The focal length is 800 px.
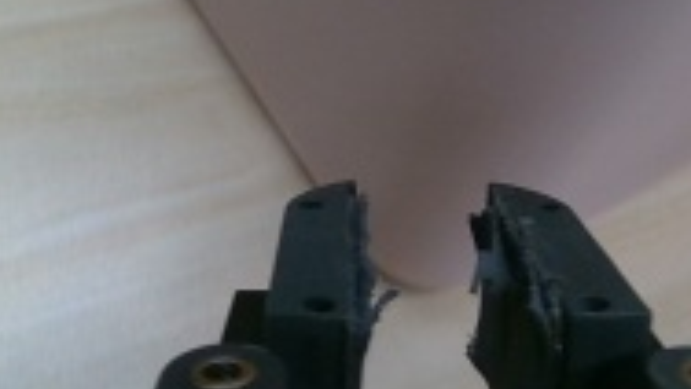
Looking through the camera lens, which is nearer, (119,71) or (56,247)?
(56,247)

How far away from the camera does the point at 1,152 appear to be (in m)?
0.190

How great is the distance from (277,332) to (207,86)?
14.2cm

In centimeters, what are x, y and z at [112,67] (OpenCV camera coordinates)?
(-6.1, -3.3, 20.8)

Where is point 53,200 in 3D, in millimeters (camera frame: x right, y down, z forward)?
(-68, 1, 186)

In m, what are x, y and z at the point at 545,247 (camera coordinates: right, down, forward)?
(0.023, 0.006, 0.089)

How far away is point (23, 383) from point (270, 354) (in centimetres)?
10.9

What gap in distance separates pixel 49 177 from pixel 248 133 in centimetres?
4.9

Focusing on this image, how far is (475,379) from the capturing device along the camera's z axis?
0.182 m

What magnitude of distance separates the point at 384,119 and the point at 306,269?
6.9 cm

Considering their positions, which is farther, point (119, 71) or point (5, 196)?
point (119, 71)

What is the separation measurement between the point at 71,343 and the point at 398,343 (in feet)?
0.236

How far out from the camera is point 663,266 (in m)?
0.207

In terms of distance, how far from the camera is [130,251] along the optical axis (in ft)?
0.599

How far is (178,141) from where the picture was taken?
0.200 meters

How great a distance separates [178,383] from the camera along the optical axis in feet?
0.232

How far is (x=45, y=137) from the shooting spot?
19.4 centimetres

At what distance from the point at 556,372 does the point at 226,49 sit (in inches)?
6.24

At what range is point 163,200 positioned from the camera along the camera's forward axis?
7.52 inches

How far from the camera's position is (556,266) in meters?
0.086
